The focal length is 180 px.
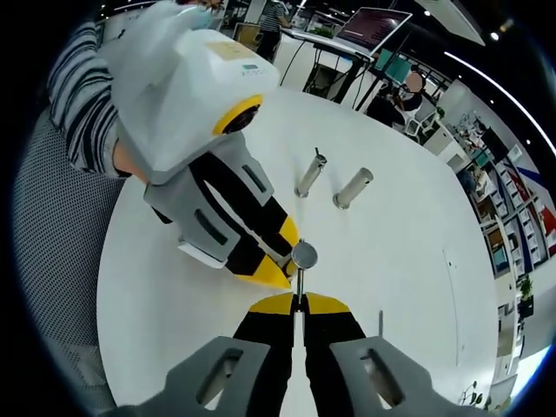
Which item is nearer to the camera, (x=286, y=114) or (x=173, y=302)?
(x=173, y=302)

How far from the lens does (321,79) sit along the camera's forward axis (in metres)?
1.876

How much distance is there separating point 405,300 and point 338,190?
0.632ft

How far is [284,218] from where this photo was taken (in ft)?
0.490

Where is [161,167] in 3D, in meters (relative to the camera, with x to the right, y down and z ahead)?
(-0.052, -0.018, 0.059)

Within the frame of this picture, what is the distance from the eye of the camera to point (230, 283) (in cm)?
15.6

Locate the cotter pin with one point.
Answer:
[298, 282]

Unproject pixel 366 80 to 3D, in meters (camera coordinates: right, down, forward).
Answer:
(0.806, -1.391, 1.446)

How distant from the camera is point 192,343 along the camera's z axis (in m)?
0.115

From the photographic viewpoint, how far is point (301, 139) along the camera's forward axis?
0.300 meters

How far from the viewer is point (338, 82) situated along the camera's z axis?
170.0 cm

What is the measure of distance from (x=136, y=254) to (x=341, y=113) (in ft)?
1.689

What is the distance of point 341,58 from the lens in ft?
4.345

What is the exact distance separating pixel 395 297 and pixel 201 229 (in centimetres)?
24.5

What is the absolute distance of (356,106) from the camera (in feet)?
5.573

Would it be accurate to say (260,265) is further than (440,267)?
No

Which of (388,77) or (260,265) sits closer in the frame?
(260,265)

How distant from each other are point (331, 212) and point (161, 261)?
208 mm
